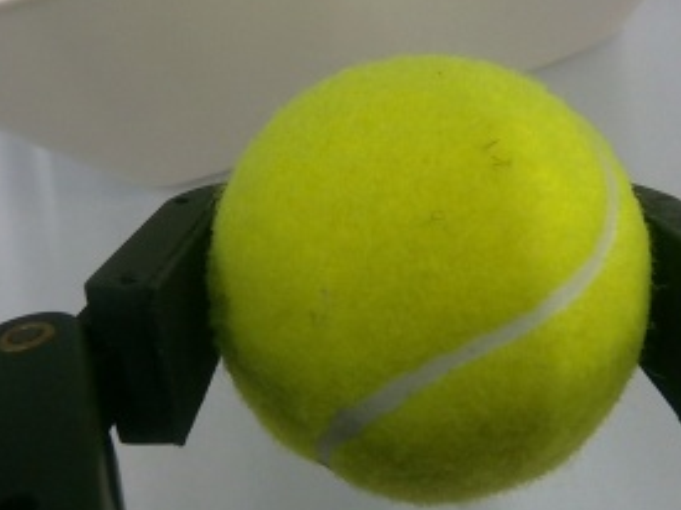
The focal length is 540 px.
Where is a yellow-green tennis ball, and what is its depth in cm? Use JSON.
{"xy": [427, 268], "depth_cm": 6.7}
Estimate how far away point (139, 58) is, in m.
0.132
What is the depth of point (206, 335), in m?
0.087
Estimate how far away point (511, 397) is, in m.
0.065
